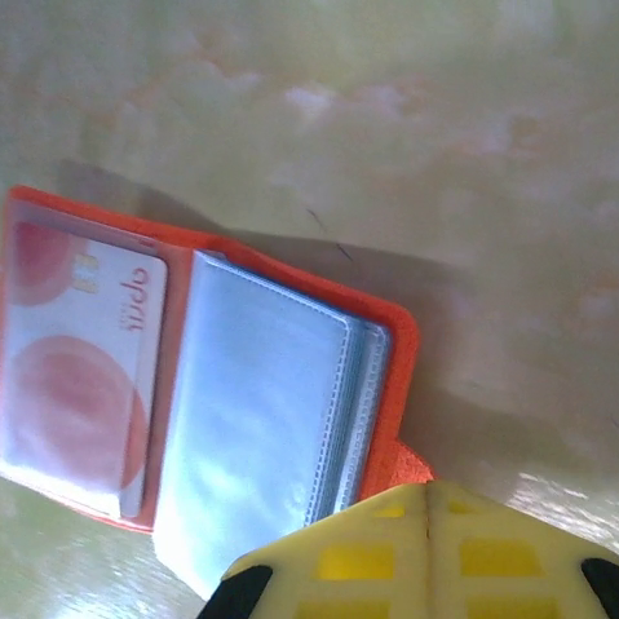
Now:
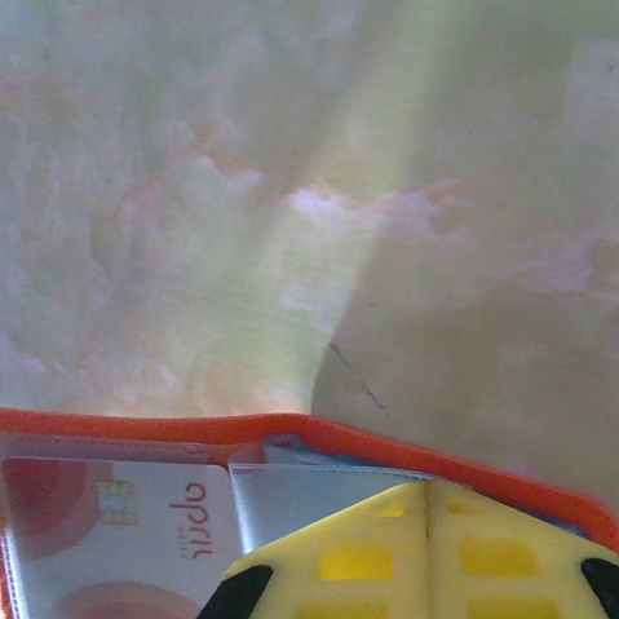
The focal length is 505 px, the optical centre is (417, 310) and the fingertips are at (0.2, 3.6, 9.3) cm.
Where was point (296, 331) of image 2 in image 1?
[280, 203]
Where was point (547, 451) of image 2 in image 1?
[474, 274]
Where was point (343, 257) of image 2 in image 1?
[324, 139]
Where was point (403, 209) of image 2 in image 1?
[376, 100]
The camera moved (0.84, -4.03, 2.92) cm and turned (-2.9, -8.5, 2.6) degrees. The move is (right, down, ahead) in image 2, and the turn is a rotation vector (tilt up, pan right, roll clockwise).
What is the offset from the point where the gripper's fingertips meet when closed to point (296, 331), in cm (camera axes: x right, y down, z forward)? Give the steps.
In image 1: (280, 203)
Lens distortion: small
With the camera's turn undone = (280, 203) rotated by (2.9, 8.5, -2.6) degrees = (352, 184)
Parallax in y = 184 - 331 = -147 px
Pixels from centre = 184 - 310 = -126 px
Depth = (focal length × move down - pixels from centre × move ahead) / parallax = (505 × (-4.03) - (-126) × 2.92) / (-147) = (-2035.15 - (-367.92)) / (-147) = -1667.23 / (-147) = 11.3 cm
Right of the camera = (x - centre x) × depth / focal length = (296 - 417) × 11.3 / 505 = -2.7 cm
Down from the camera = (y - centre y) × depth / focal length = (331 - 310) × 11.3 / 505 = 0.5 cm
From the fingertips = (right, down, depth) - fingertips = (-2.7, 0.5, 11.3) - (0.2, 3.6, 9.3) = (-2.9, -3.1, 2.0) cm
Is that point where the fingertips would close? no
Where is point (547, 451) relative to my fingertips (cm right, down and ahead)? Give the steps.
In image 1: (474, 274)
Lens distortion: small
With the camera's turn undone = (474, 274) rotated by (2.9, 8.5, -2.6) degrees = (550, 242)
Parallax in y = 242 - 451 = -209 px
Pixels from centre = 242 - 310 = -68 px
Depth = (focal length × move down - pixels from centre × move ahead) / parallax = (505 × (-4.03) - (-68) × 2.92) / (-209) = (-2035.15 - (-198.56)) / (-209) = -1836.59 / (-209) = 8.8 cm
Right of the camera = (x - centre x) × depth / focal length = (547 - 417) × 8.8 / 505 = 2.3 cm
Down from the camera = (y - centre y) × depth / focal length = (451 - 310) × 8.8 / 505 = 2.5 cm
From the fingertips = (right, down, depth) - fingertips = (2.3, 2.5, 8.8) - (0.2, 3.6, 9.3) = (2.1, -1.1, -0.5) cm
Is that point where the fingertips would close? maybe
